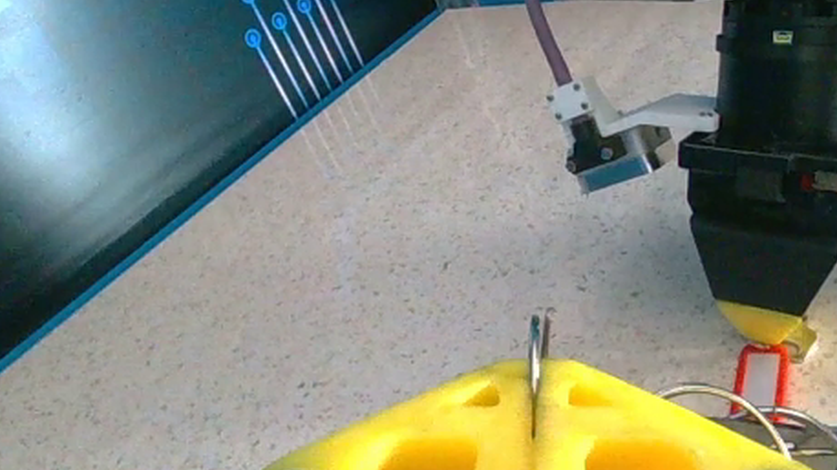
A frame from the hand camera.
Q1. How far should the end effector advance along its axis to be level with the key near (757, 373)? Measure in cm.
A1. 16.7

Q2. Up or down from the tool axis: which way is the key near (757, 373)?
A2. down

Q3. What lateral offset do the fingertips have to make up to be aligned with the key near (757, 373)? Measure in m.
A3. 0.099 to the right

